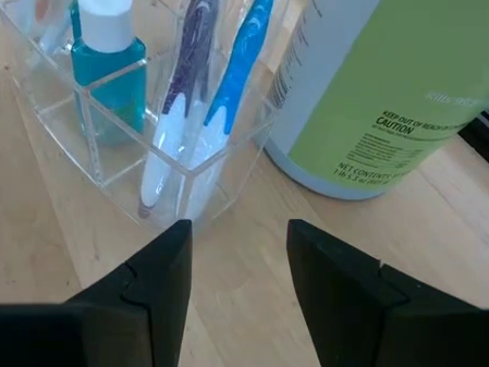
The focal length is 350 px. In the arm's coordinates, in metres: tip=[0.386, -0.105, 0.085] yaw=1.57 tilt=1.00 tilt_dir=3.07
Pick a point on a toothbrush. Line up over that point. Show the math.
Toothbrush: pixel (190, 76)
Going straight down, the gripper lands at: (205, 309)
Offset right in the picture ≈ -0.017 m
Offset up in the picture ≈ 0.077 m
Picture right, in the arm's axes = (cos(yaw), sin(yaw)) = (cos(1.57), sin(1.57)) = (0.001, 1.000)
Picture up, in the arm's axes = (-sin(yaw), cos(yaw)) = (-1.000, 0.001)
Move = offset right * picture right + offset up * picture up = -0.017 * (0.001, 1.000) + 0.077 * (-1.000, 0.001) = (-0.077, -0.017) m
Goal = tip + move = (0.386, -0.105) + (-0.077, -0.017) = (0.309, -0.122) m
Length of the move = sqrt((-0.077)^2 + (-0.017)^2) = 0.079 m
Lined up to begin with (within 0.02 m)? 0.079 >= 0.02, so no
